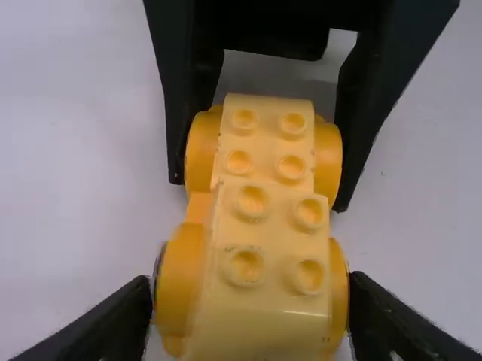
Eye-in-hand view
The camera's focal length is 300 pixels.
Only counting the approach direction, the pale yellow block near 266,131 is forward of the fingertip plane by 1 in.
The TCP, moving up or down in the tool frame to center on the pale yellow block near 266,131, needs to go 2 in up.
